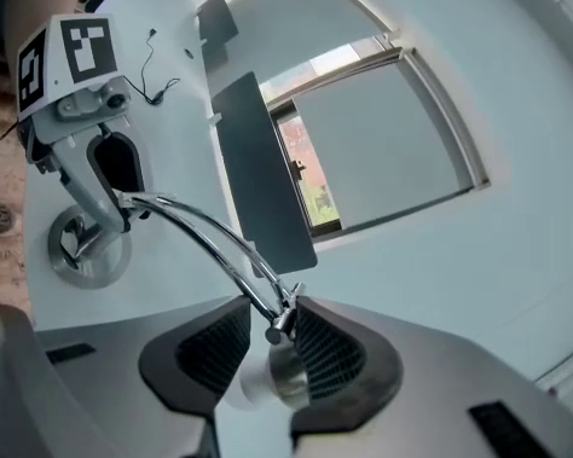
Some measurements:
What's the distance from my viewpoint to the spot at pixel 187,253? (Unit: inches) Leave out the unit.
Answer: 17.3
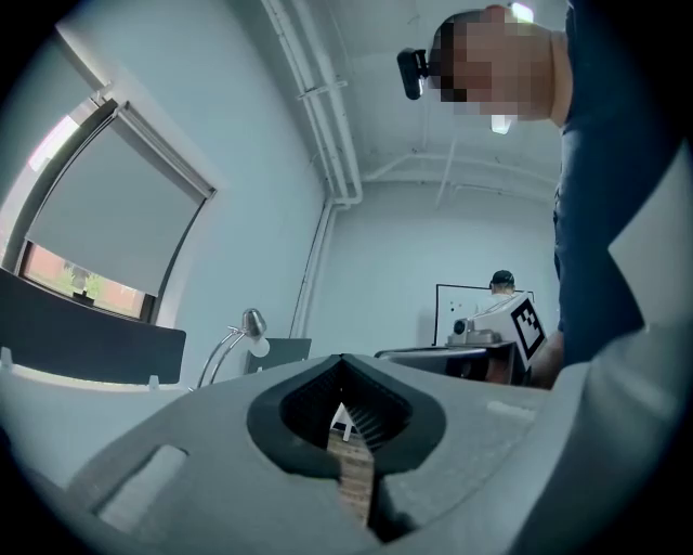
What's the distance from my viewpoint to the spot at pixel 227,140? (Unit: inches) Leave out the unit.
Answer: 25.4
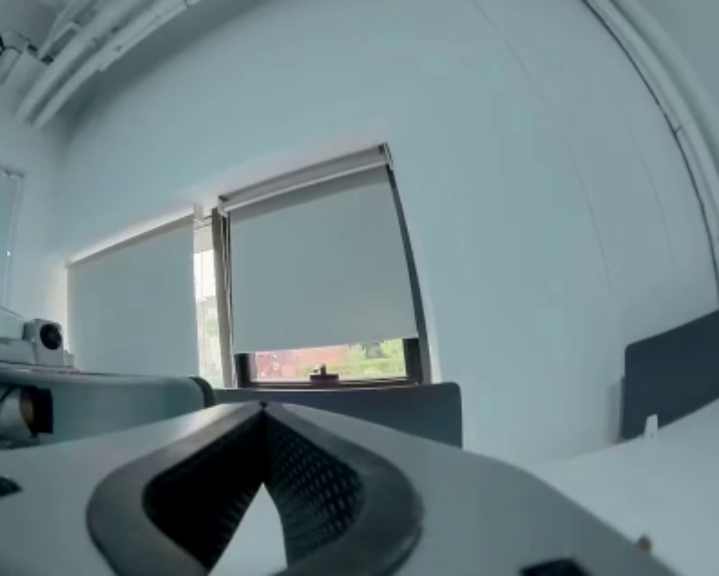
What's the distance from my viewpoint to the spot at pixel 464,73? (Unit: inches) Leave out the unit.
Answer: 30.9
